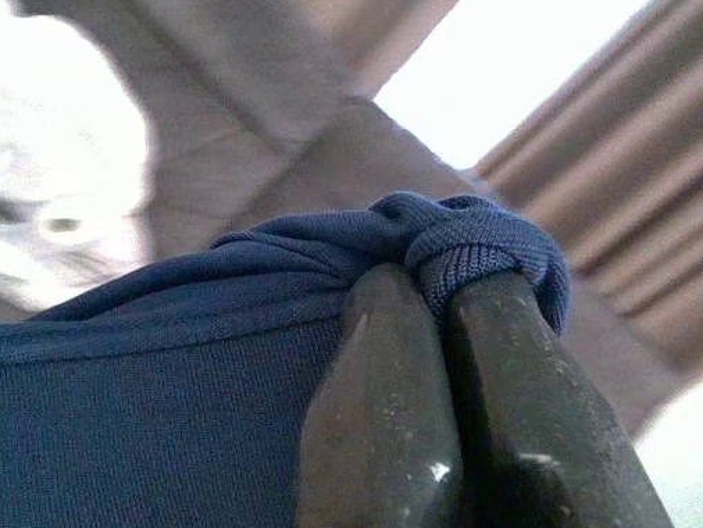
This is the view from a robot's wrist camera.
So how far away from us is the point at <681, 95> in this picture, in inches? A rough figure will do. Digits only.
39
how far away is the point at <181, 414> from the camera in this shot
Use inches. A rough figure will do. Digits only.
4
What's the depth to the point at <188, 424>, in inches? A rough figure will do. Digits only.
4
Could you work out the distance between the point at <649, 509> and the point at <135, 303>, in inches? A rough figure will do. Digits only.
4
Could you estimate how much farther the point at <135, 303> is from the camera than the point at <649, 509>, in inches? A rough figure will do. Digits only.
2
